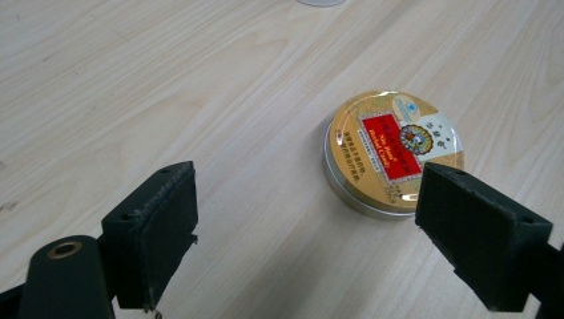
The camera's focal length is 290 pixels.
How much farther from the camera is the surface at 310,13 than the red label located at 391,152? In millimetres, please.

I'd say 81 mm.

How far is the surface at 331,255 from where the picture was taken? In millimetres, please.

It's 146 mm away.

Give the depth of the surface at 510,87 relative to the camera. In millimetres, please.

Looks like 202 mm.

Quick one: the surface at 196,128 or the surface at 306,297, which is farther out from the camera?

The farther one is the surface at 196,128.

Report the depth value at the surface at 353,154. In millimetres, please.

I'd estimate 145 mm.

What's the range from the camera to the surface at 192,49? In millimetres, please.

205 mm from the camera.

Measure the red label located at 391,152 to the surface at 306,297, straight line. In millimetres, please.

About 83 mm apart.

